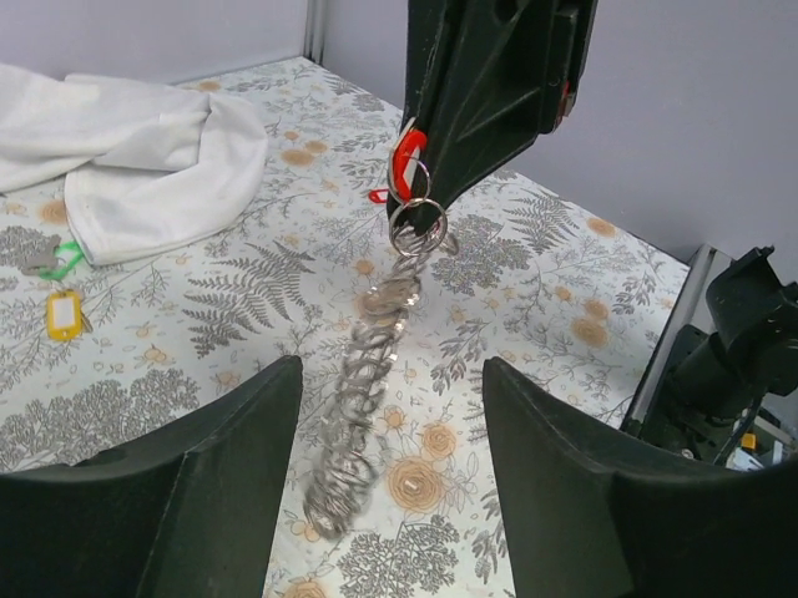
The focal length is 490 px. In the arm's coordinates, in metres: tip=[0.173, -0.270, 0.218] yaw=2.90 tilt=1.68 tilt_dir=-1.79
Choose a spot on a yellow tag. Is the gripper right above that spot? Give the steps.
Yellow tag: pixel (65, 323)
Spot straight below the gripper: (316, 578)
Gap right in the image ≈ -0.214 m
Gap up in the image ≈ 0.163 m
Image right, in the arm's axes = (cos(yaw), sin(yaw)) = (cos(2.90), sin(2.90)) = (-0.971, 0.239)
Image up, in the arm's axes = (-sin(yaw), cos(yaw)) = (-0.239, -0.971)
Move = gap right × image right + gap up × image up = -0.214 × (-0.971, 0.239) + 0.163 × (-0.239, -0.971) = (0.169, -0.209) m
Target = tip + move = (0.173, -0.270) + (0.169, -0.209) = (0.342, -0.479) m
Distance to move = √(0.169² + (-0.209)²) = 0.269 m
Lined up (within 0.02 m)? 0.269 ≥ 0.02, so no
